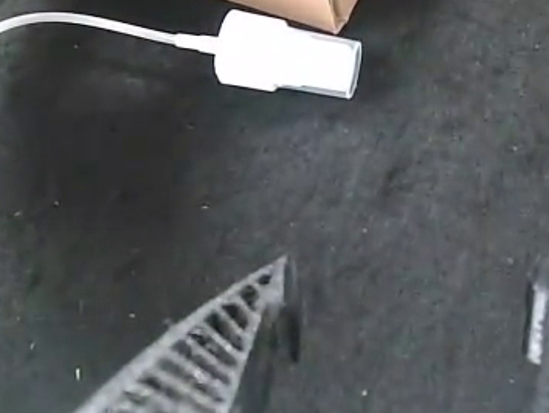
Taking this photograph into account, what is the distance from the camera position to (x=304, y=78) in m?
0.215

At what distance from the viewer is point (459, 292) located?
192 mm

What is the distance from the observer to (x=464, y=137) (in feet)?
0.671

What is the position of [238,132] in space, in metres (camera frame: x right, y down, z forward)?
(-0.011, -0.023, 0.219)

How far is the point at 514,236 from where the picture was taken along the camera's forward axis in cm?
19.3

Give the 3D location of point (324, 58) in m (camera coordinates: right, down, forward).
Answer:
(0.015, -0.045, 0.213)

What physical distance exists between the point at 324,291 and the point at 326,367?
0.82 inches

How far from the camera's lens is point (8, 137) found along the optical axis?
23.4 cm

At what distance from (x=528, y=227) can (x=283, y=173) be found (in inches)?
2.88

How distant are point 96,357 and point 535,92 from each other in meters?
0.150

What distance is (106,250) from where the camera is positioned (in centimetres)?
21.6

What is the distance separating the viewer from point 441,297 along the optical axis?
193mm

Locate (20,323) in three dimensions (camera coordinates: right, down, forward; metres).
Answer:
(-0.074, 0.034, 0.215)

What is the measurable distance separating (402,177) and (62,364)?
11.1 cm

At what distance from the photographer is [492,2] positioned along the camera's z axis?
0.215m

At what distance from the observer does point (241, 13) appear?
0.713ft

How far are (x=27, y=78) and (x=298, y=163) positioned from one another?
98mm

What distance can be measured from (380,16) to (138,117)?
0.275ft
